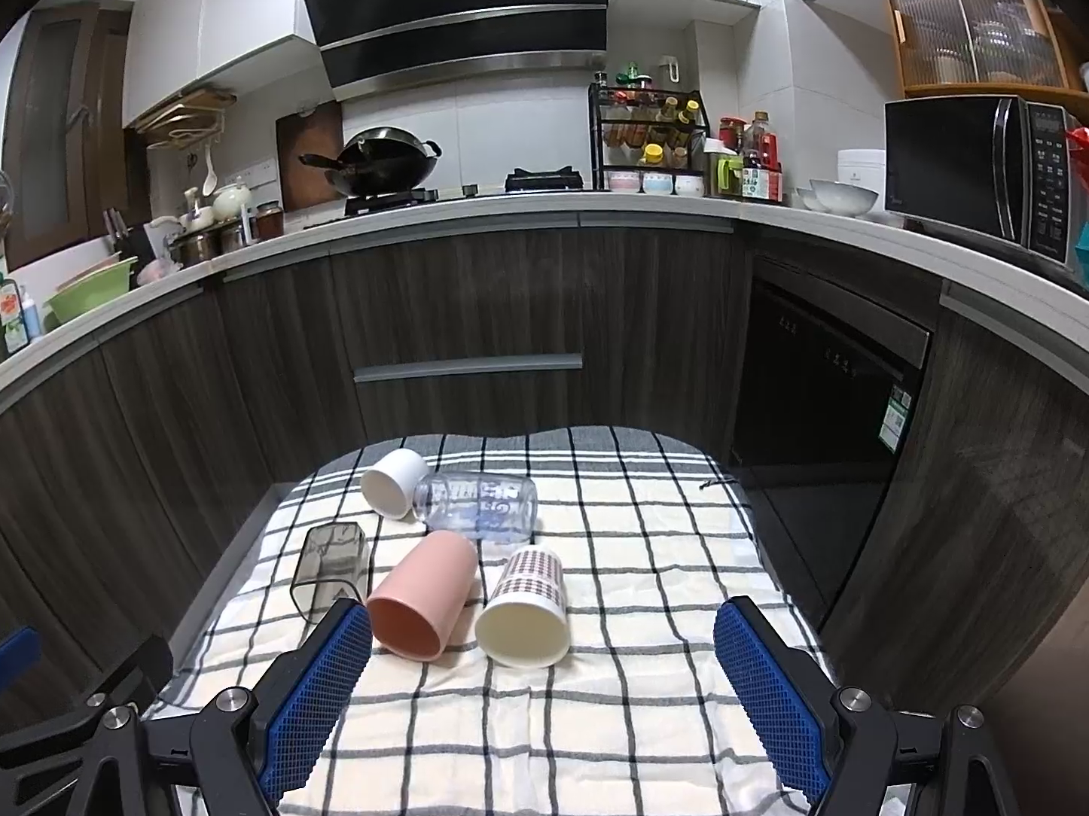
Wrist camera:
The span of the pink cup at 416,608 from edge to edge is 6.6 centimeters.
